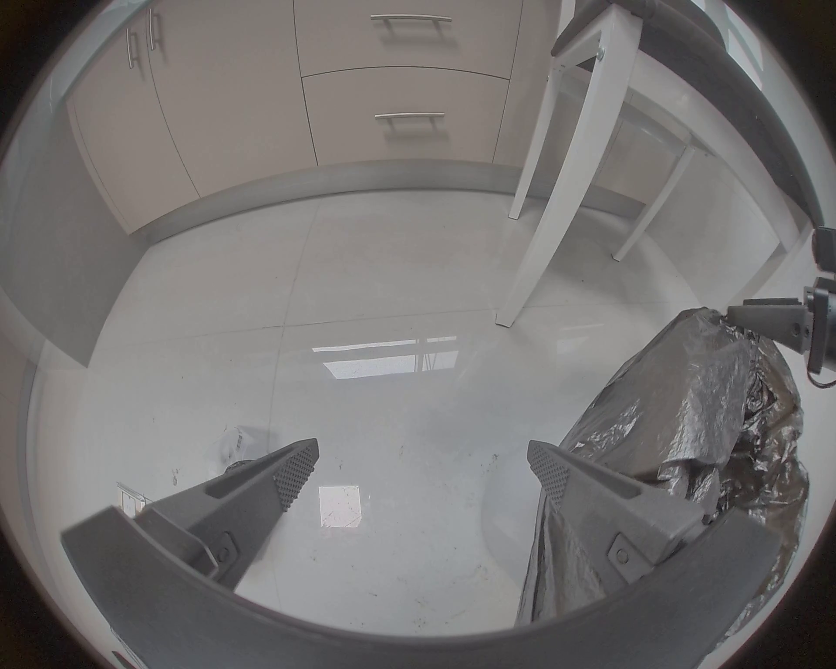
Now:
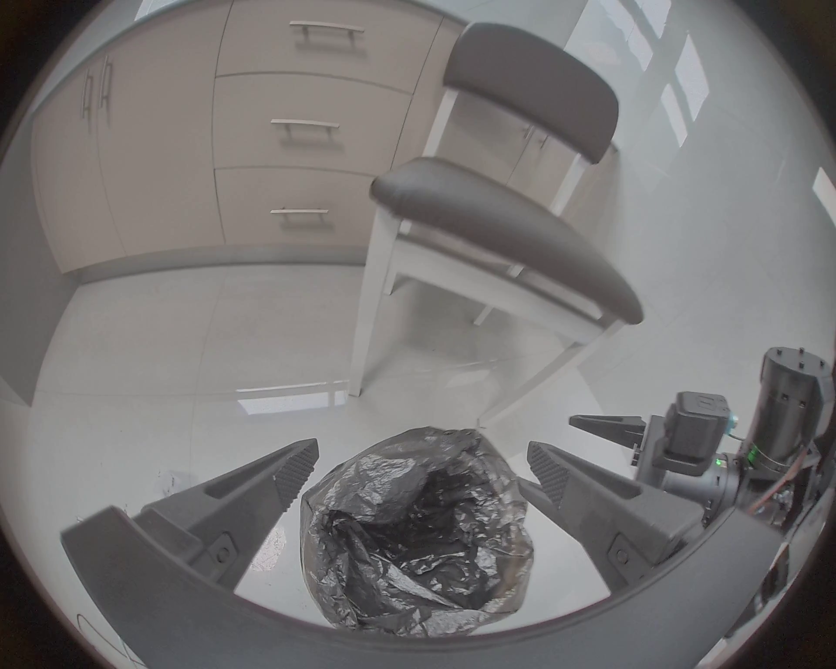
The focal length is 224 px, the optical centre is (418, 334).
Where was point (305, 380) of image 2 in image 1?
[436, 306]
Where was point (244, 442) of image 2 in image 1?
[352, 386]
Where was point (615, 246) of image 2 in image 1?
out of view
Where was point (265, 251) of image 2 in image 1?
[363, 176]
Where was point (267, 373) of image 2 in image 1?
[384, 297]
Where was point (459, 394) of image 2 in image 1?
[619, 335]
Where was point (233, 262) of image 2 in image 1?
[325, 194]
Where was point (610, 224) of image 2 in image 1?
out of view
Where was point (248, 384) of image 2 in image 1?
[358, 311]
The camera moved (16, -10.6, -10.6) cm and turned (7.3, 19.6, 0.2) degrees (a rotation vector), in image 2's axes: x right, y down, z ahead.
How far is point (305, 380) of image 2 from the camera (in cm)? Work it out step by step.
In image 1: (436, 306)
Lens distortion: too large to triangulate
Estimated depth ≈ 48.0 cm
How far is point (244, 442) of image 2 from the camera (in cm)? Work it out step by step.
In image 1: (352, 386)
Lens distortion: too large to triangulate
Estimated depth ≈ 35.1 cm
